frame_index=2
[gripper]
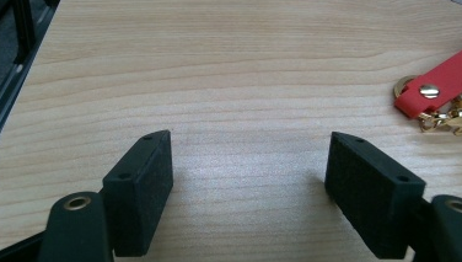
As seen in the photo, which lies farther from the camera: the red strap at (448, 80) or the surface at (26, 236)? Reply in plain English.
Seen from the camera, of the red strap at (448, 80) and the surface at (26, 236) the further one is the red strap at (448, 80).
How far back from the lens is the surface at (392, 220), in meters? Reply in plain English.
In this image, the depth of the surface at (392, 220) is roughly 0.065 m.
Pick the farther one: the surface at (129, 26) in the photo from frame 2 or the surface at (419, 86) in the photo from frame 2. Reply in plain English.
Comparing the surface at (419, 86) in the photo from frame 2 and the surface at (129, 26) in the photo from frame 2, the more distant object is the surface at (129, 26) in the photo from frame 2.
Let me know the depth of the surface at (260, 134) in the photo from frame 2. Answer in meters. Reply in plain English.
Along the camera's viewing axis, the surface at (260, 134) in the photo from frame 2 is 0.117 m out.
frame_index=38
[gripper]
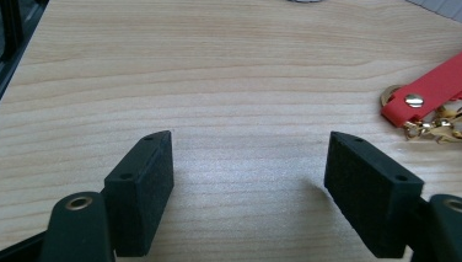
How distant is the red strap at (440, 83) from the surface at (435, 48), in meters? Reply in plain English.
The direct distance between the surface at (435, 48) and the red strap at (440, 83) works out to 0.043 m.
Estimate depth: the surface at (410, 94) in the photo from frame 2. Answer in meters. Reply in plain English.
The z-distance from the camera to the surface at (410, 94) in the photo from frame 2 is 0.121 m.
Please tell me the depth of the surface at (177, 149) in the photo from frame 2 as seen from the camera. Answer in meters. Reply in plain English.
Relative to the camera, the surface at (177, 149) in the photo from frame 2 sits at a depth of 0.112 m.
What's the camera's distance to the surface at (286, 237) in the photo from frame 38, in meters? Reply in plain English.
The surface at (286, 237) in the photo from frame 38 sits 0.097 m from the camera.
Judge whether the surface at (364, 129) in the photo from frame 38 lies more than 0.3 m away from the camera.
No
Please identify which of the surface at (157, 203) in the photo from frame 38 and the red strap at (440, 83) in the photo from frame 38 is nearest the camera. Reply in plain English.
Weighing the surface at (157, 203) in the photo from frame 38 against the red strap at (440, 83) in the photo from frame 38 for camera distance, the nearer is the surface at (157, 203) in the photo from frame 38.
